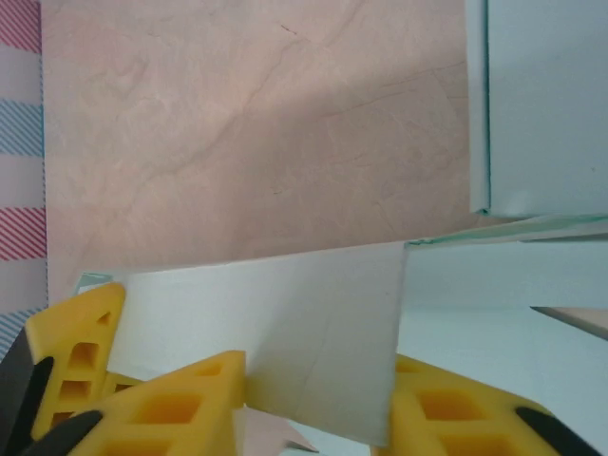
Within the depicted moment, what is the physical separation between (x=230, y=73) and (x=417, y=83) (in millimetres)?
161

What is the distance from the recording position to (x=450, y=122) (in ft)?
0.629

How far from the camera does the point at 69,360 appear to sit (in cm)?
14.0

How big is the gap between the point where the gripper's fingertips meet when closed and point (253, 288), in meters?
0.026

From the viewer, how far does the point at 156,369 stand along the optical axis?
0.121m

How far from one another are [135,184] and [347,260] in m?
0.375

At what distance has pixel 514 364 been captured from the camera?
0.161 m

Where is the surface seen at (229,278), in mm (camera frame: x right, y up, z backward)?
(-21, -15, -111)

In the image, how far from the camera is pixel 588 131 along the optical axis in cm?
12.3

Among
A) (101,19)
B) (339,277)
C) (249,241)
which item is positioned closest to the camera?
(339,277)

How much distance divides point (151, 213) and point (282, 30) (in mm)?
224

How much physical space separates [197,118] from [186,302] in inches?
9.74

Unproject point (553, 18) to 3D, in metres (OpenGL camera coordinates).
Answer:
(0.088, 0.073, -0.128)

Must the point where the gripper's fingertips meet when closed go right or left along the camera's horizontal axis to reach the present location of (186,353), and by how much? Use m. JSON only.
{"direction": "left", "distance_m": 0.036}

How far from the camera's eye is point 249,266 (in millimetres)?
108

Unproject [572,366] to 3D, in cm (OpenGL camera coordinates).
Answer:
(11.4, -5.7, -15.5)

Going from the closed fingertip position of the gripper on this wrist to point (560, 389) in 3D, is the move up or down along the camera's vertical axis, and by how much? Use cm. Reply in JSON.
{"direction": "down", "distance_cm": 3.4}

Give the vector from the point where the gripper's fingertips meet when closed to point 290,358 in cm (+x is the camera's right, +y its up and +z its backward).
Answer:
(-0.4, 0.5, 0.7)

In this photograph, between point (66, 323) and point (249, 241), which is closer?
point (66, 323)

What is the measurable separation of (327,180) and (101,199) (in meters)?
0.344

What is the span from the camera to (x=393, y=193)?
8.40 inches

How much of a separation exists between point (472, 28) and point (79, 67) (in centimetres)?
51.8

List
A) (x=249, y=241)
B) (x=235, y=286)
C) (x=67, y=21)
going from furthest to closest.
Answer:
(x=67, y=21)
(x=249, y=241)
(x=235, y=286)

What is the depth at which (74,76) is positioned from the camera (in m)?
0.502

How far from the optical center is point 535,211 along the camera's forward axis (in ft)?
0.443

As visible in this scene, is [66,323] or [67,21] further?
[67,21]

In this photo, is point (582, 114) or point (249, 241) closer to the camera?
point (582, 114)
